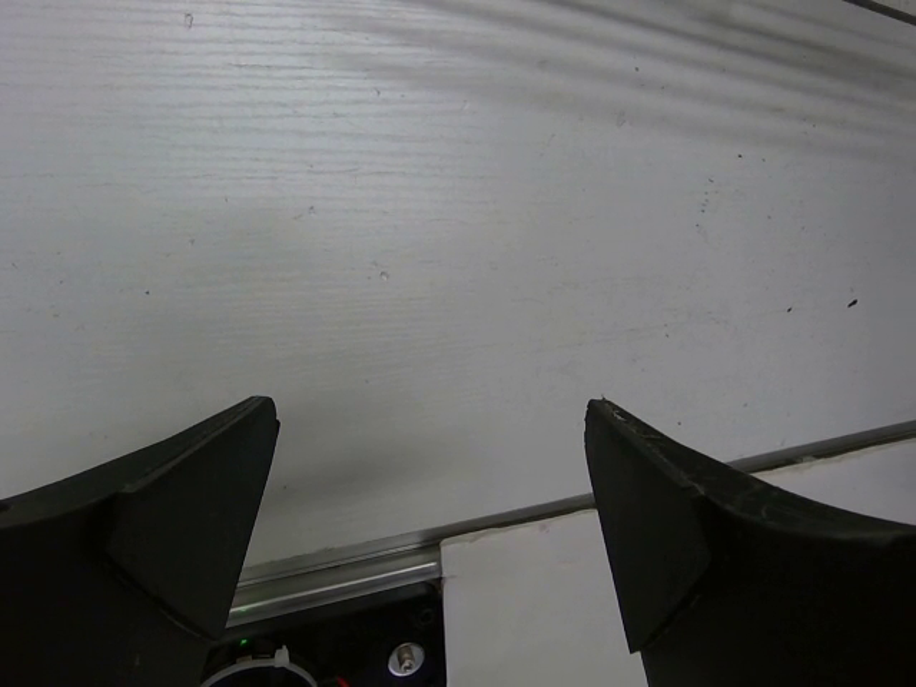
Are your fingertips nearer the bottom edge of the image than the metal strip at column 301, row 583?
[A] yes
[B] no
[B]
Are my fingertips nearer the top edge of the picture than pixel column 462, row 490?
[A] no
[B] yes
[B]
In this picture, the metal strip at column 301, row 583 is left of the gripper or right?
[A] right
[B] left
[B]
